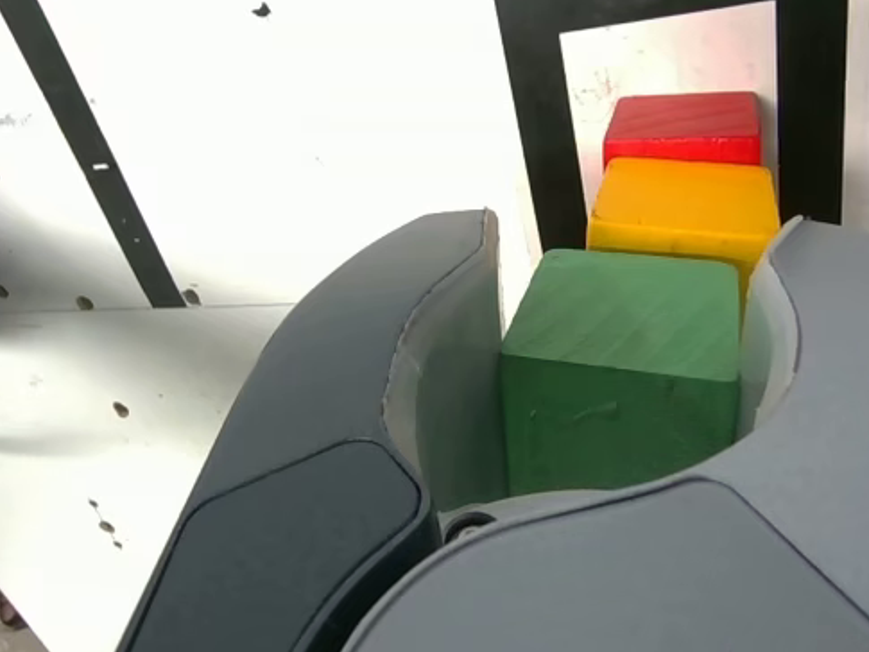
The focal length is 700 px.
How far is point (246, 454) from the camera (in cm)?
7.5
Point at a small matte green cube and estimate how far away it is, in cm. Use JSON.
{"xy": [622, 343], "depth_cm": 11.9}
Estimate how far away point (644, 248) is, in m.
0.150
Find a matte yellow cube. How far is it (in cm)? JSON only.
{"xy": [658, 208], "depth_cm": 15.5}
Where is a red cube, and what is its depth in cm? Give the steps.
Location: (690, 128)
Opposite edges: (608, 128), (758, 128)
Span in pixels = 758 - 608 = 150 px
Actual span ≈ 3.9 cm
Depth = focal length * actual span / span in pixels = 700 * 3.9 / 150 = 18.2 cm
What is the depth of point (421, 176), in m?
0.249
